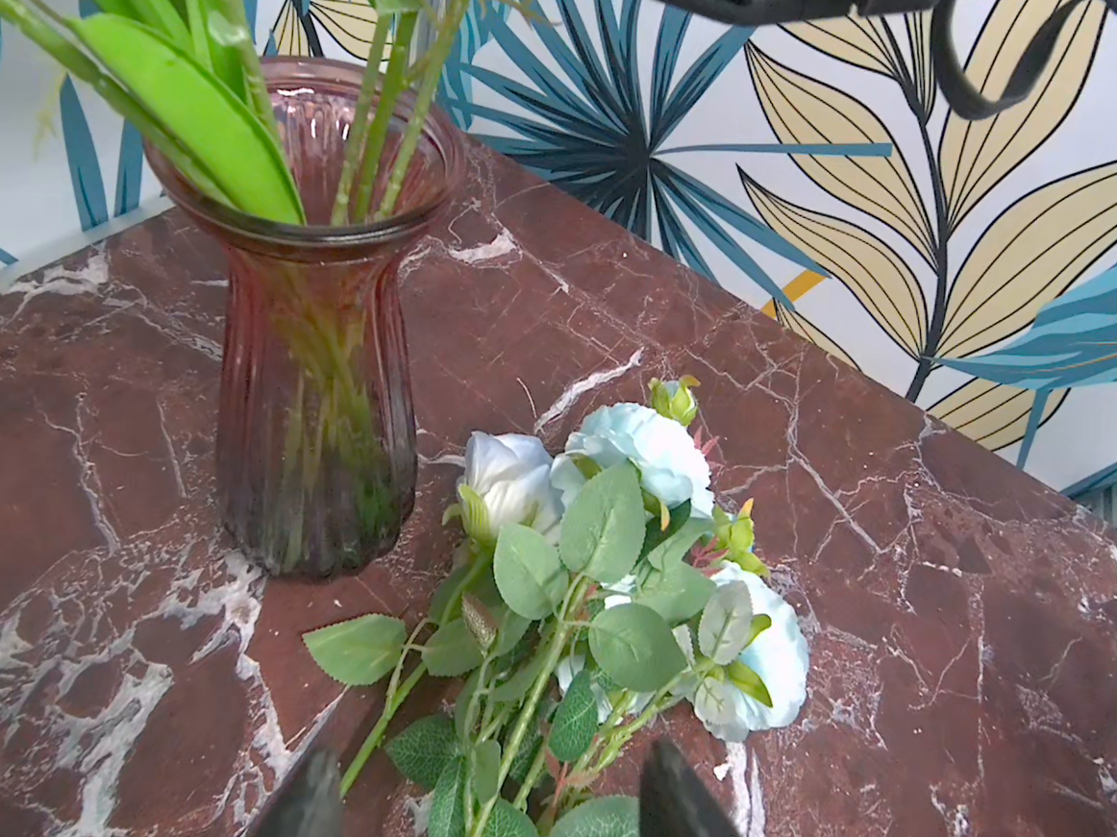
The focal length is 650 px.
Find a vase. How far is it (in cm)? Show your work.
Position in the image: (314, 426)
Opposite edges: (247, 553), (320, 59)
Size in the image = √((320 - 247)² + (553 - 59)²) = 499 px
Real size ≈ 21.1 cm
Depth = focal length · real size / size in the image = 650 · 21.1 / 499 = 27.5 cm
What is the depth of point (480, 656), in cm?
29.7
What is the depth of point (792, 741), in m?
0.344
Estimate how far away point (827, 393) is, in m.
0.523
